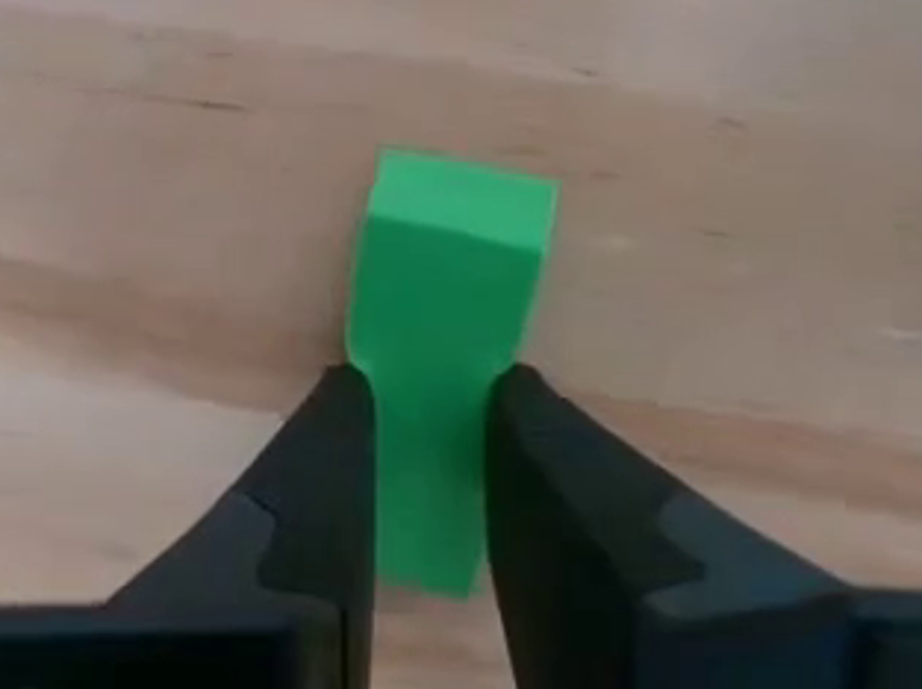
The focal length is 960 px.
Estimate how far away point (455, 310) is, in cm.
10.0
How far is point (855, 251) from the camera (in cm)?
10.2
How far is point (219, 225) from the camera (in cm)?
11.0
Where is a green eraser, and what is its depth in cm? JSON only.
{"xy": [461, 216], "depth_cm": 9.8}
